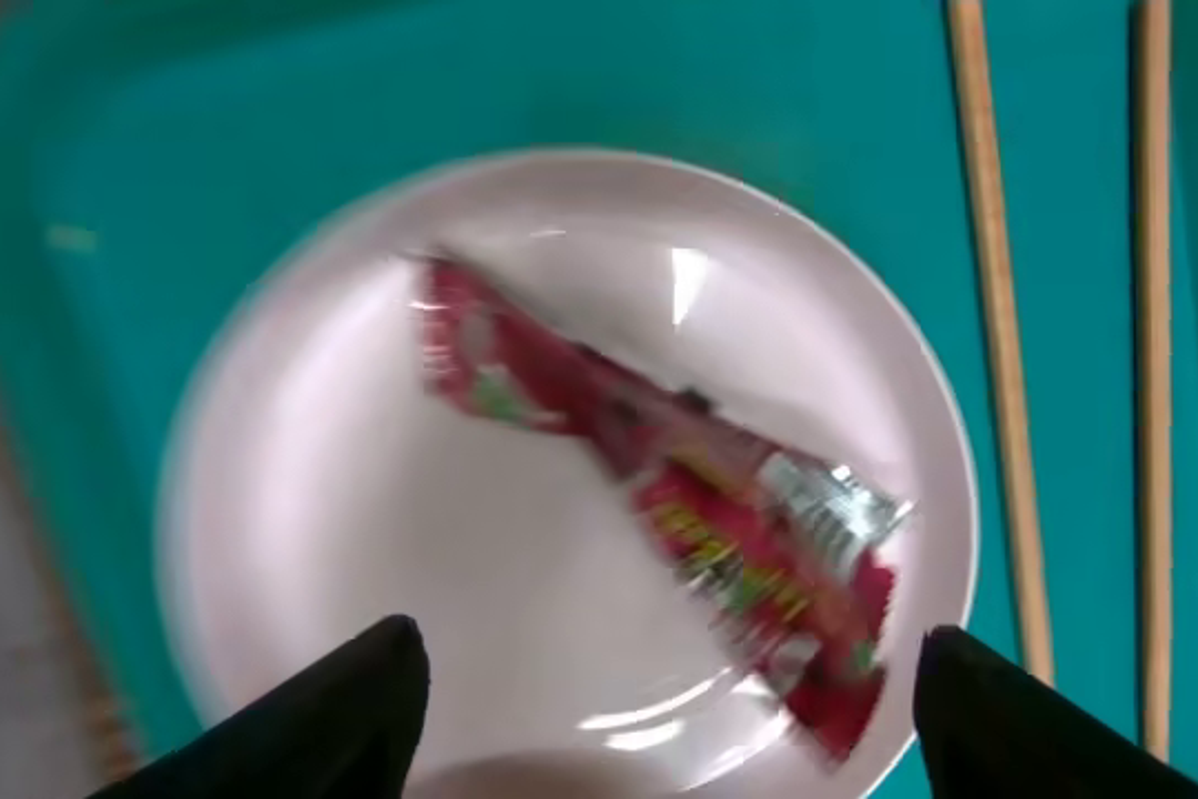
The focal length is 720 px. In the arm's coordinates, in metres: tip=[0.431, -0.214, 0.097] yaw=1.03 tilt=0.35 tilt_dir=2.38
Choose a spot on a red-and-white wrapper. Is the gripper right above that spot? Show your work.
Red-and-white wrapper: at (673, 476)
Going straight down, the gripper lands at: (648, 537)
Error right in the picture ≈ 0.005 m
Error up in the picture ≈ 0.013 m
Picture right, in the arm's axes = (cos(yaw), sin(yaw)) = (cos(1.03), sin(1.03)) = (0.515, 0.857)
Picture up, in the arm's axes = (-sin(yaw), cos(yaw)) = (-0.857, 0.515)
Move = error right × picture right + error up × picture up = 0.005 × (0.515, 0.857) + 0.013 × (-0.857, 0.515) = (-0.009, 0.011) m
New position = tip + move = (0.431, -0.214) + (-0.009, 0.011) = (0.422, -0.203) m
Distance to move = √((-0.009)² + 0.011²) = 0.014 m
Lined up (within 0.02 m)? 0.014 < 0.02, so yes
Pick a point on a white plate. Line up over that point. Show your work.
White plate: at (342, 489)
Going straight down, the gripper lands at: (648, 537)
Error right in the picture ≈ -0.074 m
Error up in the picture ≈ 0.002 m
Picture right, in the arm's axes = (cos(yaw), sin(yaw)) = (cos(1.03), sin(1.03)) = (0.515, 0.857)
Picture up, in the arm's axes = (-sin(yaw), cos(yaw)) = (-0.857, 0.515)
Move = error right × picture right + error up × picture up = -0.074 × (0.515, 0.857) + 0.002 × (-0.857, 0.515) = (-0.040, -0.062) m
New position = tip + move = (0.431, -0.214) + (-0.040, -0.062) = (0.391, -0.276) m
Distance to move = √((-0.040)² + (-0.062)²) = 0.074 m
Lined up before the move (within 0.02 m)? 0.074 ≥ 0.02, so no
